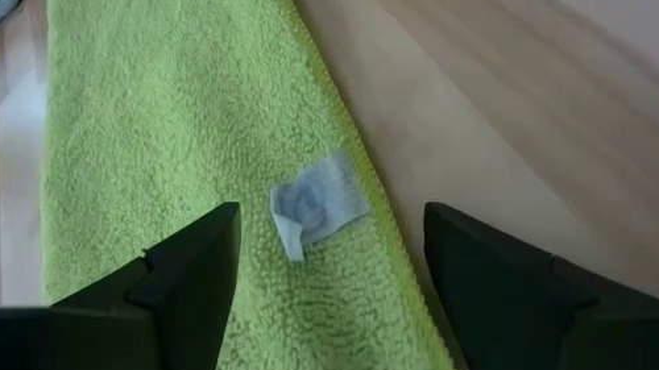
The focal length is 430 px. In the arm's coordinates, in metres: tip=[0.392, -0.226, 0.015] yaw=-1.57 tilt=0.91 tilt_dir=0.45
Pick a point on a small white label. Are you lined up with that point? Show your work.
Small white label: at (316, 201)
Where the gripper would land if lowered straight down: (344, 225)
Offset right in the picture ~ -0.008 m
Offset up in the picture ~ 0.008 m
Picture right, in the arm's axes = (cos(yaw), sin(yaw)) = (cos(-1.57), sin(-1.57)) = (0.001, -1.000)
Picture up, in the arm's axes = (-sin(yaw), cos(yaw)) = (1.000, 0.001)
Move = offset right * picture right + offset up * picture up = -0.008 * (0.001, -1.000) + 0.008 * (1.000, 0.001) = (0.008, 0.008) m
Target = tip + move = (0.392, -0.226) + (0.008, 0.008) = (0.400, -0.218) m
Distance to move = sqrt(0.008**2 + 0.008**2) = 0.011 m
Lined up (within 0.02 m)? 0.011 < 0.02, so yes
